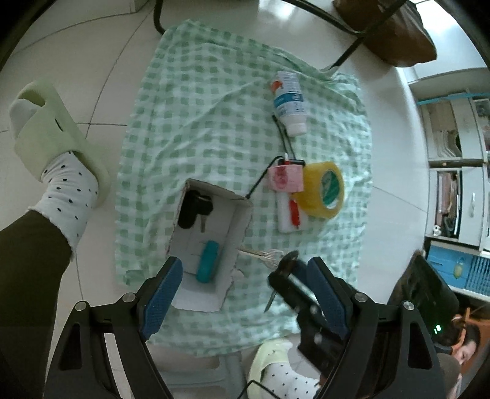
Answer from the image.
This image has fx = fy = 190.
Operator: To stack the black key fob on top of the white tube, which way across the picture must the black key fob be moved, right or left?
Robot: right
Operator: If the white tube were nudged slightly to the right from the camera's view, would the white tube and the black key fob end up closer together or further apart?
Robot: further apart
